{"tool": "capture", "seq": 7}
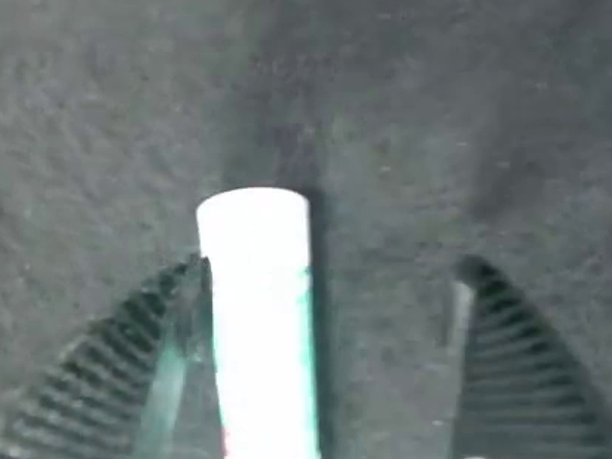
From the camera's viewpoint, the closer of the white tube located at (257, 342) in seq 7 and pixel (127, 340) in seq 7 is pixel (127, 340) in seq 7.
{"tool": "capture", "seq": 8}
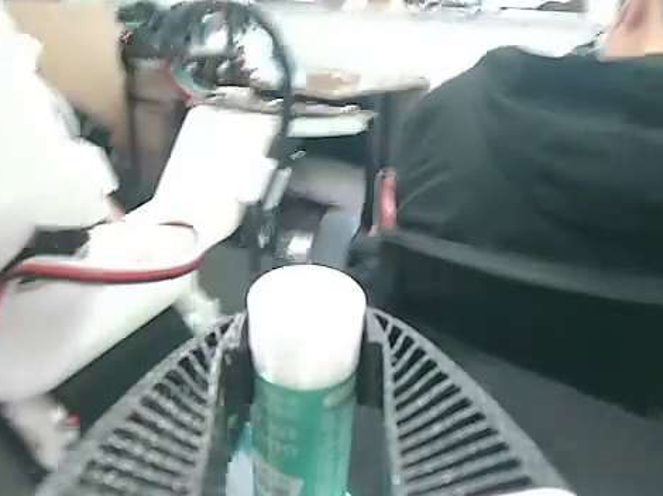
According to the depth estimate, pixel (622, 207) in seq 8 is 54.5 cm from the camera.
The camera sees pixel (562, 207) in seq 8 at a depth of 57.0 cm.
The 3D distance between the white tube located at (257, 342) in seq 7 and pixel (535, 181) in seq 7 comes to 6.2 cm.
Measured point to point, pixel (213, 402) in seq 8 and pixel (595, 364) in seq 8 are 55.0 cm apart.
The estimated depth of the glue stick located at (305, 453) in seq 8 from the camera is 13.3 cm.
